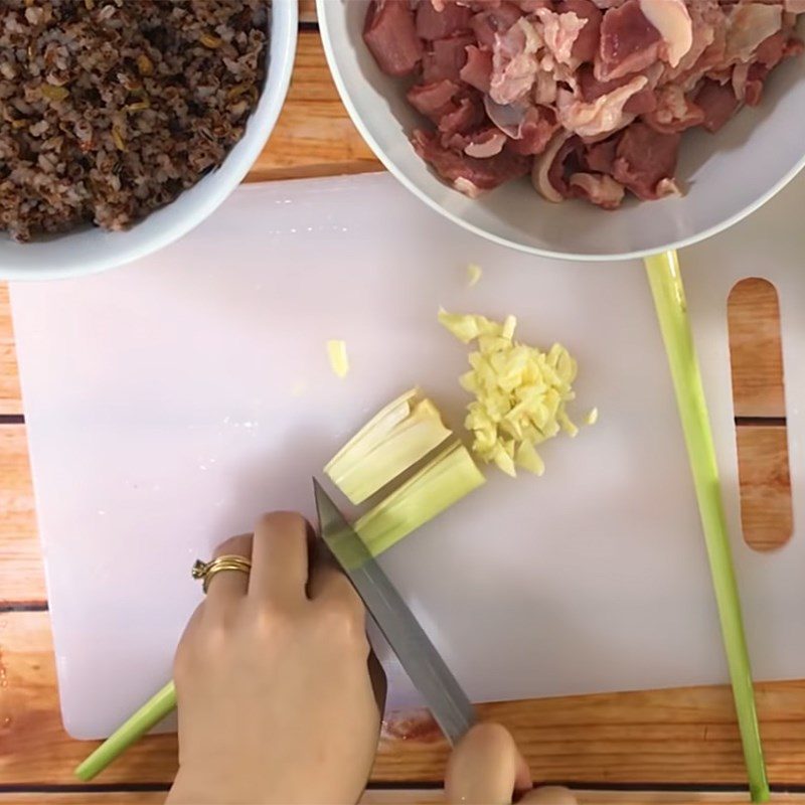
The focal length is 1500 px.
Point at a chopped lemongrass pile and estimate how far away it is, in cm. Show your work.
Position in the image: (513, 392)
Edges: (483, 316), (541, 473)
Apparent size = sqrt((541 - 483)**2 + (473 - 316)**2) = 167 px
Actual size ~ 6.3 cm
Depth = focal length * actual size / apparent size = 1500 * 6.3 / 167 = 56.6 cm
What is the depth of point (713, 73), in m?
0.511
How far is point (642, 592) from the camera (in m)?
0.589
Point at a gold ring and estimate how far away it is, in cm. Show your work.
Position in the image: (218, 567)
Edges: (192, 574), (250, 560)
Apparent size = sqrt((250 - 192)**2 + (574 - 560)**2) = 60 px
Actual size ~ 2.2 cm
Depth = focal length * actual size / apparent size = 1500 * 2.2 / 60 = 55.0 cm
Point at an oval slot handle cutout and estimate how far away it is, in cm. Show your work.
Position in the image: (760, 414)
Edges: (752, 277), (768, 548)
Apparent size = sqrt((768 - 752)**2 + (548 - 277)**2) = 271 px
Actual size ~ 10.5 cm
Depth = focal length * actual size / apparent size = 1500 * 10.5 / 271 = 58.1 cm
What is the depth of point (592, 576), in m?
0.588
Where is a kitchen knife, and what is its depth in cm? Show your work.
Position in the image: (395, 621)
Edges: (313, 480), (464, 732)
Apparent size = sqrt((464 - 313)**2 + (732 - 480)**2) = 294 px
Actual size ~ 11.2 cm
Depth = focal length * actual size / apparent size = 1500 * 11.2 / 294 = 57.1 cm
